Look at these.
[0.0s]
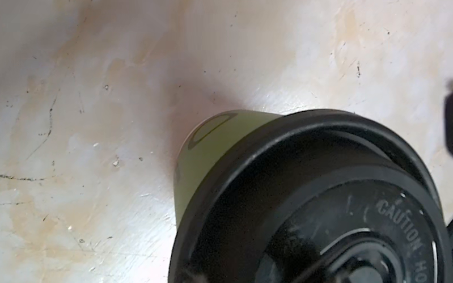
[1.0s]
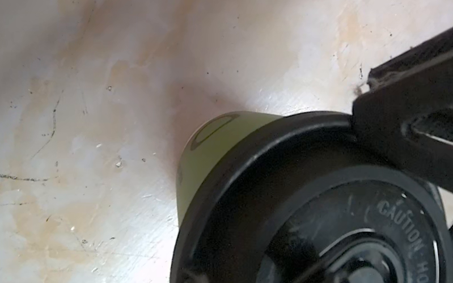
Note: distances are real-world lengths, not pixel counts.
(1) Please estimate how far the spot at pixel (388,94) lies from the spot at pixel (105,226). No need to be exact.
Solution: 6 inches
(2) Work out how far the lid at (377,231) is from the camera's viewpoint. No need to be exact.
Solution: 4 inches
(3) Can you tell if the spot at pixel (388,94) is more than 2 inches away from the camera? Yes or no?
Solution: Yes
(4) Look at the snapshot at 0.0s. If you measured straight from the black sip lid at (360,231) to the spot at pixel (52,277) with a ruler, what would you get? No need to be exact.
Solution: 6 inches
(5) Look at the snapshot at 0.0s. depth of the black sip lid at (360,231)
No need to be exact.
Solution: 4 inches
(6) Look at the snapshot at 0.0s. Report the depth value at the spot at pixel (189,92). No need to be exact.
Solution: 8 inches
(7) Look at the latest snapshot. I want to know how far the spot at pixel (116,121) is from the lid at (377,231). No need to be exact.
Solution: 6 inches
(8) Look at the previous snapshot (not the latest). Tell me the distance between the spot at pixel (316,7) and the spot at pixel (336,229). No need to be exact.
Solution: 6 inches
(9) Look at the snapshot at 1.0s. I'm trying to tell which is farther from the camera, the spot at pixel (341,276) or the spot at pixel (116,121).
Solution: The spot at pixel (116,121)
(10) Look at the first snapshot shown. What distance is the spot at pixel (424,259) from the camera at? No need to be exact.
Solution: 4 inches
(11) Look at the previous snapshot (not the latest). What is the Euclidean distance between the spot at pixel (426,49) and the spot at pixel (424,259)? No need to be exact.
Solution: 7 inches
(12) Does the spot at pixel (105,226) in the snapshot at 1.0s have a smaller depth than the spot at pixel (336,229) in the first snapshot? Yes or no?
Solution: No
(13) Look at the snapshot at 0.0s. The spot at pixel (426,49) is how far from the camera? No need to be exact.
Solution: 9 inches
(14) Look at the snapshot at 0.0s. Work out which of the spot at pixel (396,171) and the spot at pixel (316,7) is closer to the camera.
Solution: The spot at pixel (396,171)
